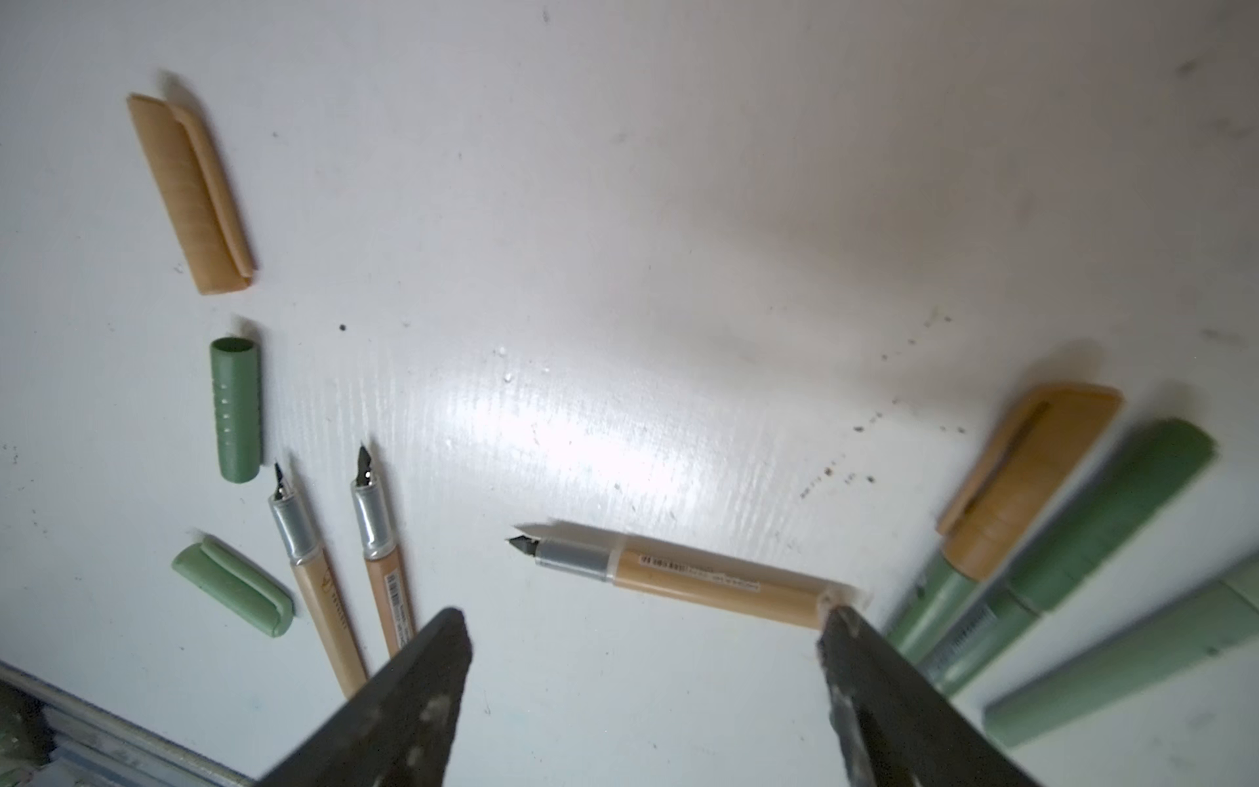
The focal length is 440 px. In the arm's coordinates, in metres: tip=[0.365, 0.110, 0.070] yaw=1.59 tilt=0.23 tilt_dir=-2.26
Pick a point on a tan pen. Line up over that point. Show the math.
Tan pen: pixel (303, 545)
Spot straight below the gripper: (671, 481)
Error right in the image: about -0.158 m
Error up in the image: about -0.044 m
Image right, in the arm's axes = (cos(yaw), sin(yaw)) = (cos(1.59), sin(1.59)) = (-0.019, 1.000)
Image up, in the arm's axes = (-sin(yaw), cos(yaw)) = (-1.000, -0.019)
Move = error right * image right + error up * image up = -0.158 * (-0.019, 1.000) + (-0.044) * (-1.000, -0.019) = (0.047, -0.157) m
Goal = tip + move = (0.365, 0.110) + (0.047, -0.157) = (0.412, -0.047) m
Distance to move = sqrt(0.047^2 + (-0.157)^2) = 0.164 m
Lined up before moving (within 0.02 m)? 0.164 >= 0.02, so no
